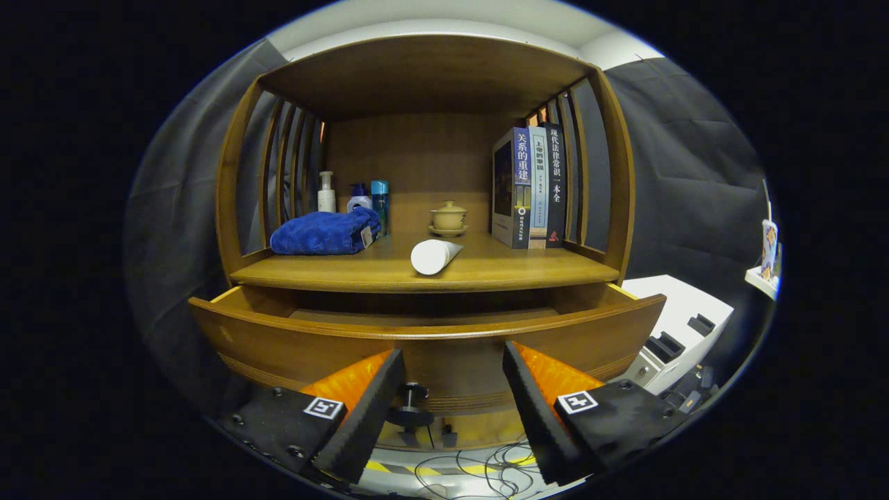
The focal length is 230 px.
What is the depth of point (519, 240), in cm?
37.2
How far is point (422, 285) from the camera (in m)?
0.23
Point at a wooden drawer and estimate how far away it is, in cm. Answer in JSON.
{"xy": [288, 335], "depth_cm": 12.6}
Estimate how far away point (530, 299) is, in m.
0.40
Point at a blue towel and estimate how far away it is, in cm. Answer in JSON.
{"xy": [322, 233], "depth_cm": 30.7}
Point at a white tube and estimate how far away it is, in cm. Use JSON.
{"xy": [433, 252], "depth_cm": 23.5}
